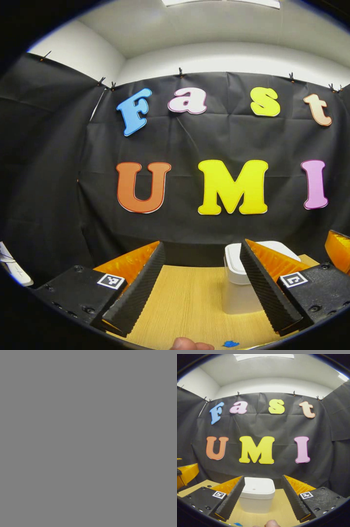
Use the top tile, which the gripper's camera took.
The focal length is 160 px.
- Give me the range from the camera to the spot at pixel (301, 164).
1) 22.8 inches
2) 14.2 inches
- 1)
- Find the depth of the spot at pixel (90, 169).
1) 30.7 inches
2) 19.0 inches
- 1)
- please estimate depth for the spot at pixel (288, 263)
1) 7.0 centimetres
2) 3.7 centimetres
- 1)
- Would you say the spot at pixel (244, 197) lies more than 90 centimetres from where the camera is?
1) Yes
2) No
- 2)
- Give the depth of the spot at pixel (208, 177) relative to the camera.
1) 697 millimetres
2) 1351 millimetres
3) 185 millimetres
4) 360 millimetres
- 1)
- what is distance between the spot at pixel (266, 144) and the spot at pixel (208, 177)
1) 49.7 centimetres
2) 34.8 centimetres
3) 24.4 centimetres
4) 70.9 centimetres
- 2)
